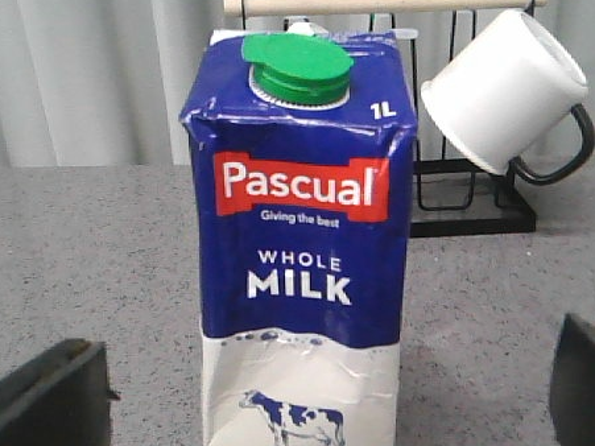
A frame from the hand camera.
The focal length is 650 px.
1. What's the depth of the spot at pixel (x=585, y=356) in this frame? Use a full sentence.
The distance from the camera to the spot at pixel (x=585, y=356) is 90 millimetres.
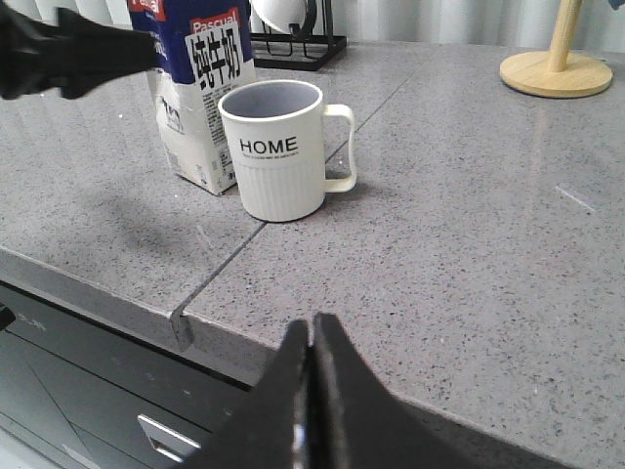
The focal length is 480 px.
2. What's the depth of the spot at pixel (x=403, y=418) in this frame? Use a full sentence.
The distance from the camera to the spot at pixel (x=403, y=418) is 73 millimetres.
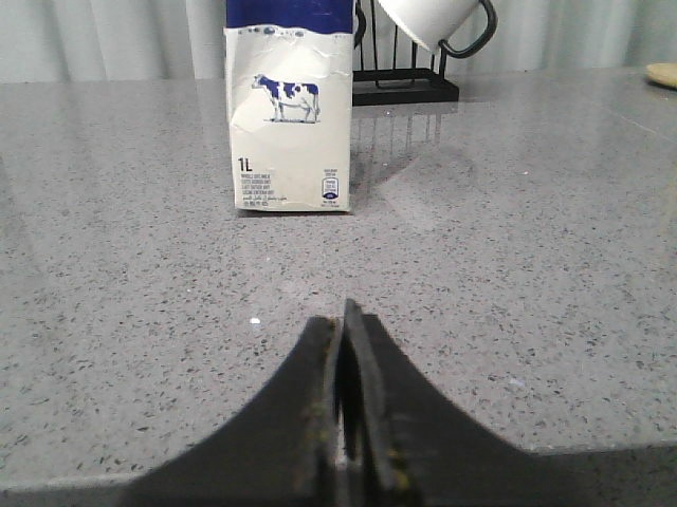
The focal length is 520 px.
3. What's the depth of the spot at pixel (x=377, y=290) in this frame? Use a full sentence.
The distance from the camera to the spot at pixel (x=377, y=290) is 257 millimetres.
